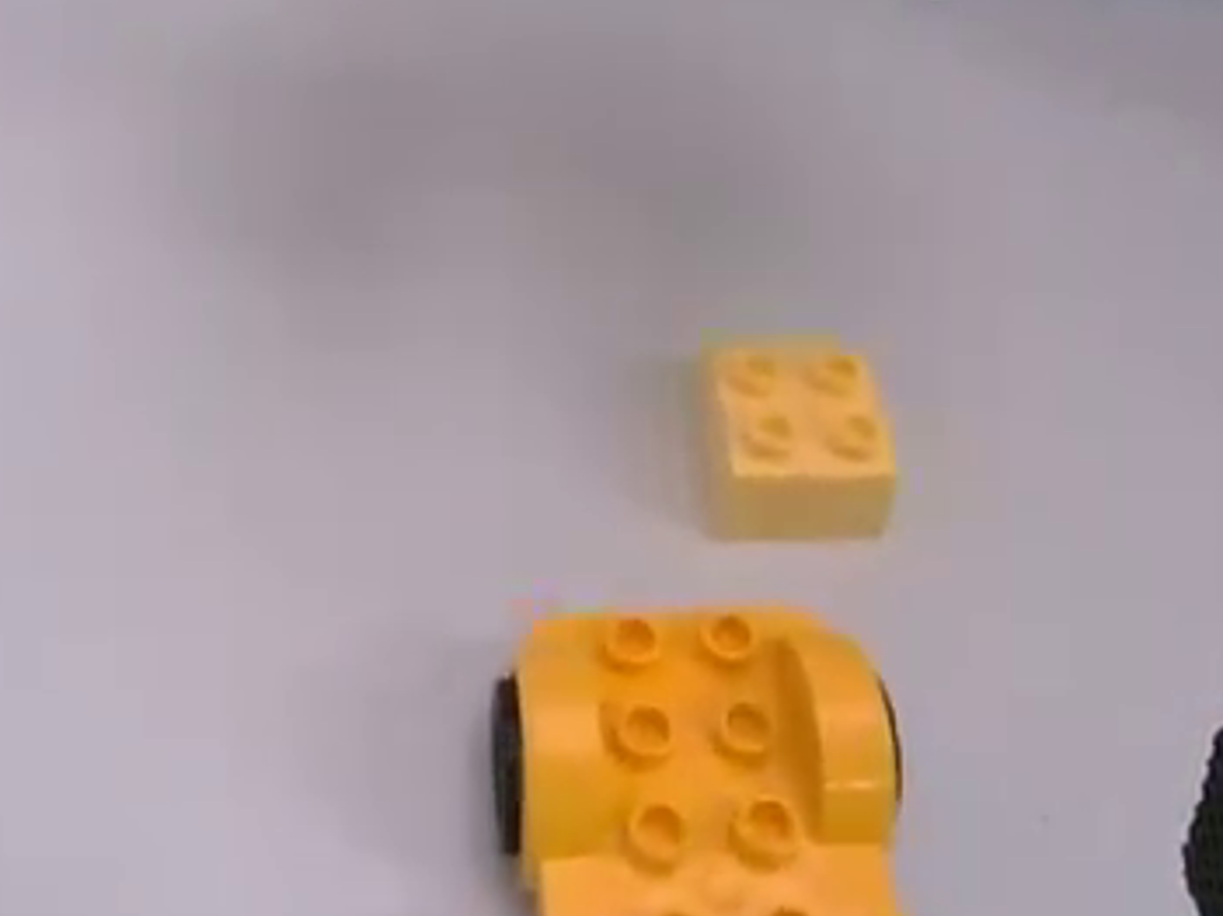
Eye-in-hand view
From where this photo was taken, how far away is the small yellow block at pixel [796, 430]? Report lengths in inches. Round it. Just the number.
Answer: 10
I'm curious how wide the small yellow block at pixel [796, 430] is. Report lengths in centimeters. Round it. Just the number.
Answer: 4
